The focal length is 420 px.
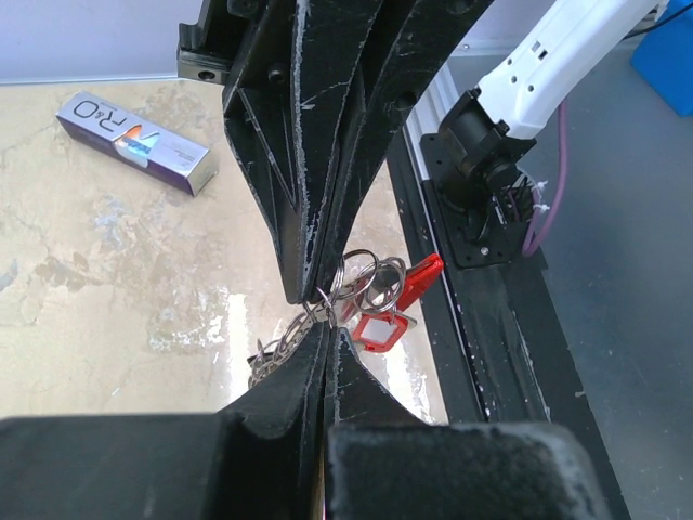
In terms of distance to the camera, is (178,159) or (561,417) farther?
(178,159)

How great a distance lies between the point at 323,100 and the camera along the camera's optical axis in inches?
4.74

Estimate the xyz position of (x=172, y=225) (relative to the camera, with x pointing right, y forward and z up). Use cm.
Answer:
(-21.2, 49.4, 4.4)

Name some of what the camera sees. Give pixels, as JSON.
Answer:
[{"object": "red-tagged key", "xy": [380, 328]}, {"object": "thin silvery keyring", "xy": [362, 284]}]

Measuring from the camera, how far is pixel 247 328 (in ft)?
1.478

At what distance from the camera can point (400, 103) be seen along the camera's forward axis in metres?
0.132

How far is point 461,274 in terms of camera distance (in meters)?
0.497

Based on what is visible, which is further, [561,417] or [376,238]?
[376,238]

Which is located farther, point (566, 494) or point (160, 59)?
point (160, 59)

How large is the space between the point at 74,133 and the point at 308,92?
1.753 ft

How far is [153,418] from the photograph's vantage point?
0.113ft

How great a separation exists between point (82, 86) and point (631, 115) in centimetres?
80.2

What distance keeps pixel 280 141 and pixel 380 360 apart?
0.338 m

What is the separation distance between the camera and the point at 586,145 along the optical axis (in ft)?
1.976

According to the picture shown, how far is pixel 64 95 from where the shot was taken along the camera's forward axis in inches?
22.15

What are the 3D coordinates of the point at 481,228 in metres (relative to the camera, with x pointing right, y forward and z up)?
(0.154, 0.509, 0.043)

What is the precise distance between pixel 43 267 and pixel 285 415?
1.657ft

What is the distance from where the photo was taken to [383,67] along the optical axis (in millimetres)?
119
